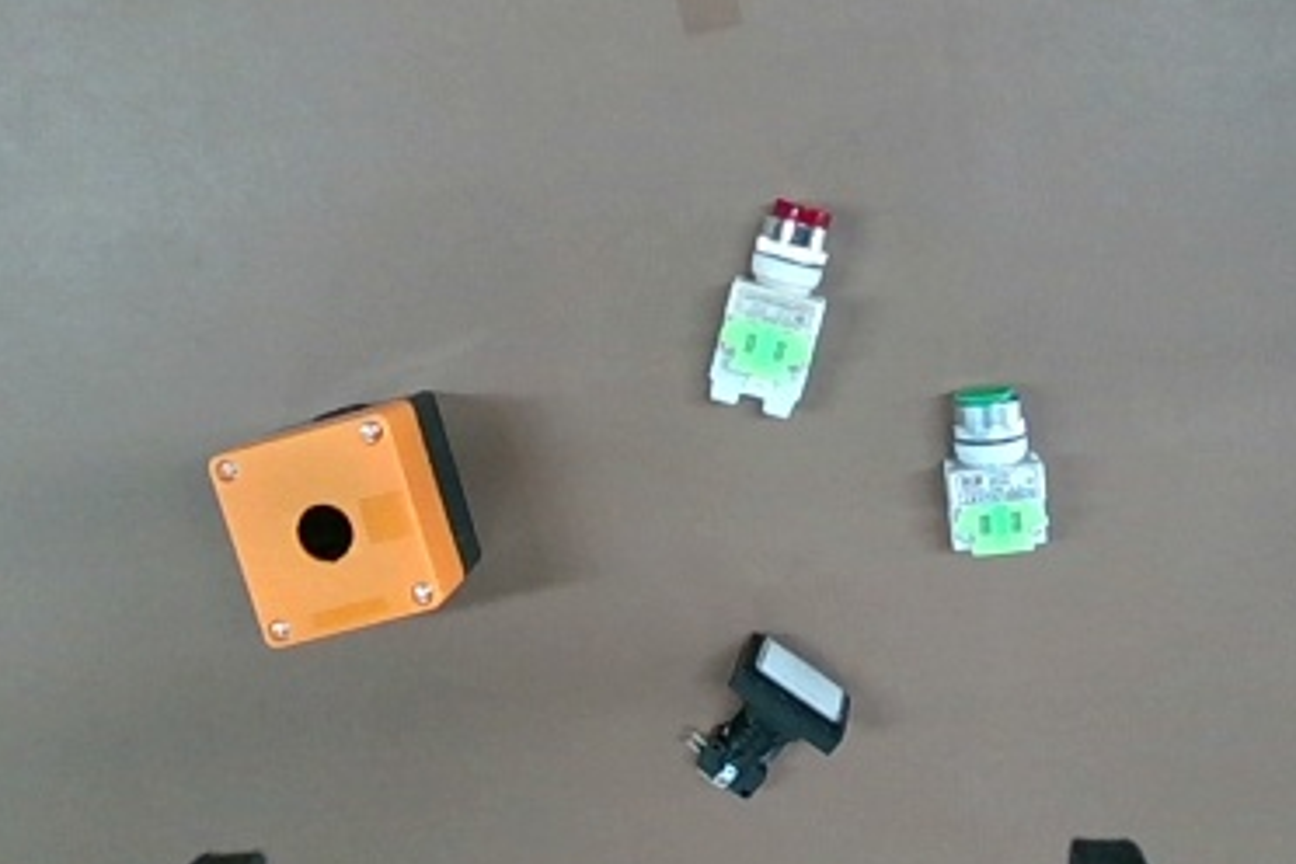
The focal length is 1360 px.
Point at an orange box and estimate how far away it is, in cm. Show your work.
Pixel: (346, 510)
Edge pixels: (318, 422), (379, 621)
Size in pixels = sqrt((379 - 318)**2 + (621 - 422)**2) = 208 px
True size ~ 7.8 cm
Depth = focal length * true size / size in pixels = 1360 * 7.8 / 208 = 51.0 cm
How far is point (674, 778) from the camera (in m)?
0.58
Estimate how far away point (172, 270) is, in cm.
55.5
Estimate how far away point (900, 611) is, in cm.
56.3
